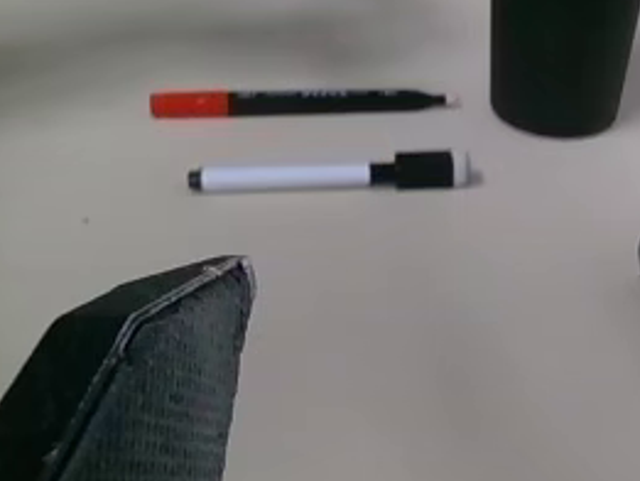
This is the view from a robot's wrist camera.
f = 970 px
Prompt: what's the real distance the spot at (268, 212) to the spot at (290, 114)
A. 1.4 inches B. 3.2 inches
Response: B

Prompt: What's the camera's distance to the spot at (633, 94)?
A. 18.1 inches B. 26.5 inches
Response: A

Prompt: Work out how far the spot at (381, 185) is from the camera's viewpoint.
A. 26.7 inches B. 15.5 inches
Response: B

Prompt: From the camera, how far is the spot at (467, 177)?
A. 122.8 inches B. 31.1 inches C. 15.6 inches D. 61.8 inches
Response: C

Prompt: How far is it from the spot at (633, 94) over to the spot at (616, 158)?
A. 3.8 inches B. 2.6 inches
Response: B

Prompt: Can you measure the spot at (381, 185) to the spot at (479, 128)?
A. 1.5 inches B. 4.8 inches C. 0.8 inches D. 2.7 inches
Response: D

